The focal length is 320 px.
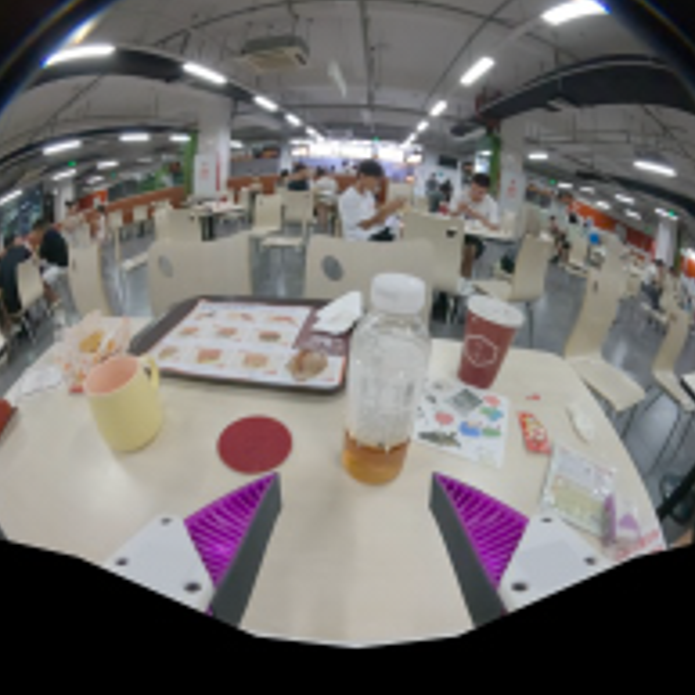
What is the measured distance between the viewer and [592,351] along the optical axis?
1214 millimetres

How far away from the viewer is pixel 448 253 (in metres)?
1.644

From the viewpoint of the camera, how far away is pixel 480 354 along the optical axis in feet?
1.423

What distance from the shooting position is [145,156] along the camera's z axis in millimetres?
5359

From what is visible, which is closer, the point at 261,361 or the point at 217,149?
the point at 261,361

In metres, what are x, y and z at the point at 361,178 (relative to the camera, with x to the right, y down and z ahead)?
(0.107, -1.377, 2.292)

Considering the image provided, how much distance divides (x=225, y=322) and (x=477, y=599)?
610 mm

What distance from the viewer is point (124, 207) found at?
5206 mm

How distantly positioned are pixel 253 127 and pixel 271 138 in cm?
59.2

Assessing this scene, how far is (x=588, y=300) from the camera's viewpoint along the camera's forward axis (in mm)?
1052

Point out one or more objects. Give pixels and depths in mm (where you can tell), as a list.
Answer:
- tray [243,340]: 531 mm
- round red coaster [253,444]: 341 mm
- clear plastic bottle [387,372]
- pale table [333,538]: 248 mm
- plastic cup [120,405]: 275 mm
- red paper cup [487,343]: 420 mm

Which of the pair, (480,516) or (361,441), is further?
(361,441)

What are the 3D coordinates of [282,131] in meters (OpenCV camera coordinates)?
(-1.640, -5.388, 6.320)

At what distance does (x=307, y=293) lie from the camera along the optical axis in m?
0.810

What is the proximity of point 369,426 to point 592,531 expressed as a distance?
0.294 meters

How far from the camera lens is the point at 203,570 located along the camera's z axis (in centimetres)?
6.5

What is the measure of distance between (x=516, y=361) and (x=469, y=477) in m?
0.313

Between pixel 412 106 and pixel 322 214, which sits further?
pixel 412 106
